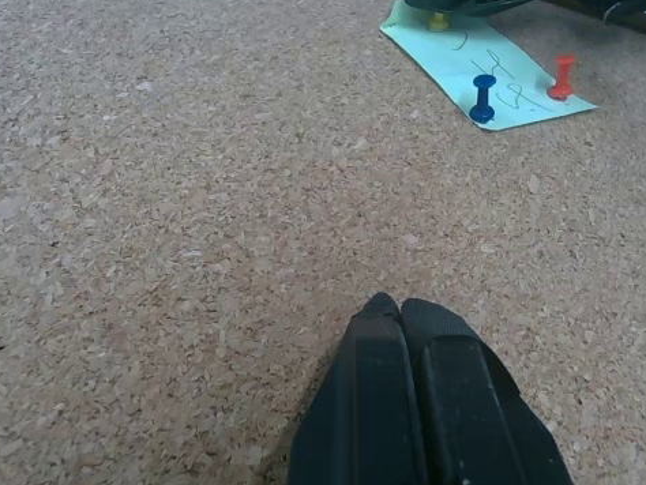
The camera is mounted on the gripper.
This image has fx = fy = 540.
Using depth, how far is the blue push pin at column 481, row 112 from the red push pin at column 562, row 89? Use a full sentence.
From the blue push pin at column 481, row 112 to the red push pin at column 562, row 89 it is 0.039 m.
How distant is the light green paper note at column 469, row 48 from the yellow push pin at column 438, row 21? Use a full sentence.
The distance of the yellow push pin at column 438, row 21 from the light green paper note at column 469, row 48 is about 0.017 m.
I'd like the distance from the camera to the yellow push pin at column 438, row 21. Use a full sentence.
Measured from the camera, the yellow push pin at column 438, row 21 is 0.199 m away.
